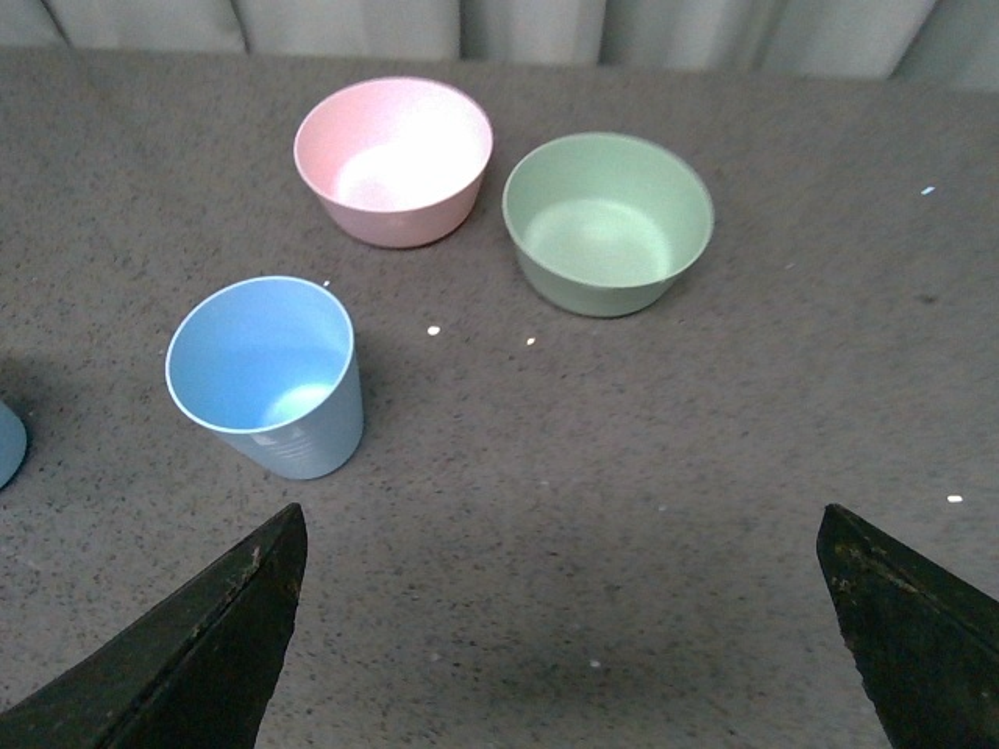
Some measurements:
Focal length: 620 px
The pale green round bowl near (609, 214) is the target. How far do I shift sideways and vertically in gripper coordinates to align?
0.061m to the right, 0.037m down
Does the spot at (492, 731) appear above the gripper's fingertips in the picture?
No
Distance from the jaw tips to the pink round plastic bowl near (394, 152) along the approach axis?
0.371m
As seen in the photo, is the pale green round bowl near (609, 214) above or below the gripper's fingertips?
Above
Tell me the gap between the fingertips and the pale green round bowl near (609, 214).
0.333m
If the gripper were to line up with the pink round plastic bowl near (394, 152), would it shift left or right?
Left
